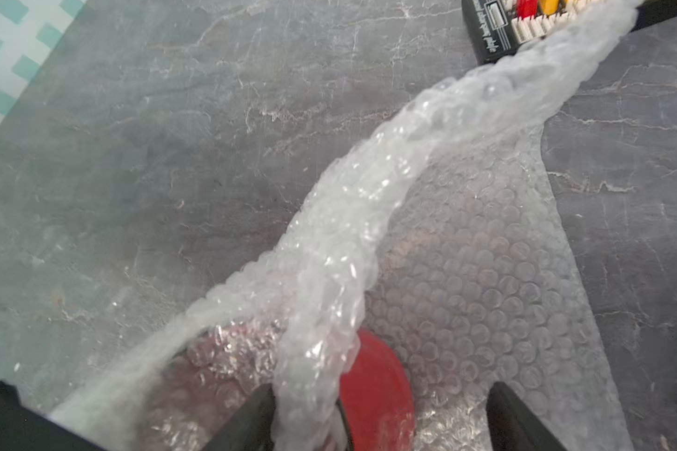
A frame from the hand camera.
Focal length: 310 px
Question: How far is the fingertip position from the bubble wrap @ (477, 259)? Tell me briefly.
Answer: Roughly 111 mm.

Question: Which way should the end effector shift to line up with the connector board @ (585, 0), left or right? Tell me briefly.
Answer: Right!

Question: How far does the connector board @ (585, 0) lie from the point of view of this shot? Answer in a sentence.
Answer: It's roughly 201 mm from the lens.

